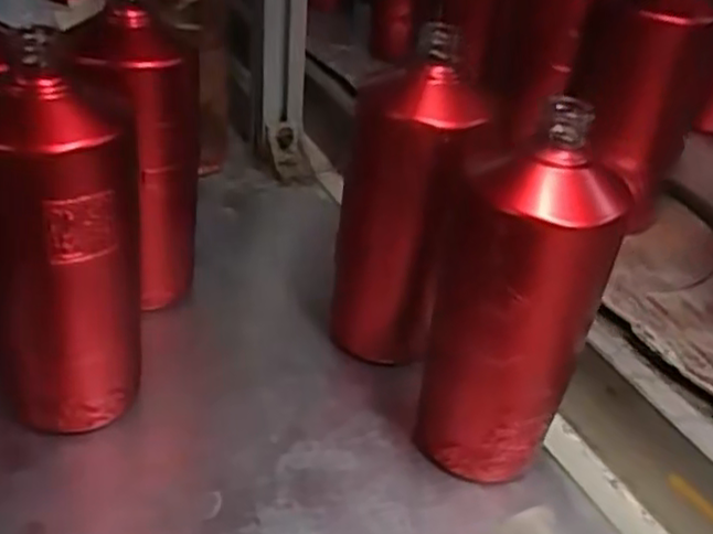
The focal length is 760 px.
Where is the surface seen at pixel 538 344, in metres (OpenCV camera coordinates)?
(0.092, 0.040, 0.388)

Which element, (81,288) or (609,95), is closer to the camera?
(81,288)

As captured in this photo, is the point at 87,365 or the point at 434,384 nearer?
the point at 87,365

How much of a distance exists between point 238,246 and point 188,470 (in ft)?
0.783

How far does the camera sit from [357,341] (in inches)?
20.85

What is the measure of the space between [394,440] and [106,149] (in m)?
0.240

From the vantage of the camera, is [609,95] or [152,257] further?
[609,95]

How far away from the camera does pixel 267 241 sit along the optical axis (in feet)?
2.111

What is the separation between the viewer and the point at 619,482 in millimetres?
496

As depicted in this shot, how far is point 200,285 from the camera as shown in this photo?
56.1 cm

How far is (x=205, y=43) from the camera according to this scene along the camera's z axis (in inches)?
28.23

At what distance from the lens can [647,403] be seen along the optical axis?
1.527ft

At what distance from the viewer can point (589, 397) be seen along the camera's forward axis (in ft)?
1.654

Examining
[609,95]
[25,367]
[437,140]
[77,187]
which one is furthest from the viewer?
[609,95]

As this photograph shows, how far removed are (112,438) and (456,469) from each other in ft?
0.651

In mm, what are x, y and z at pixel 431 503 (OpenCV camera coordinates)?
(42, 133, 429)

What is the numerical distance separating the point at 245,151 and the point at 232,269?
0.682 feet

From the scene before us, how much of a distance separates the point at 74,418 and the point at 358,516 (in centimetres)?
16.6

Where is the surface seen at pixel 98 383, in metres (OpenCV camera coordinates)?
(-0.142, 0.064, 0.419)

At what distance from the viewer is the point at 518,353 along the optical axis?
15.48 inches

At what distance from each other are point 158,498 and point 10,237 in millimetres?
155

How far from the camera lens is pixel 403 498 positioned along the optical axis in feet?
1.406

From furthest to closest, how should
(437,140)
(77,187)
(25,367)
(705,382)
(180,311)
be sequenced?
(180,311) → (705,382) → (437,140) → (25,367) → (77,187)
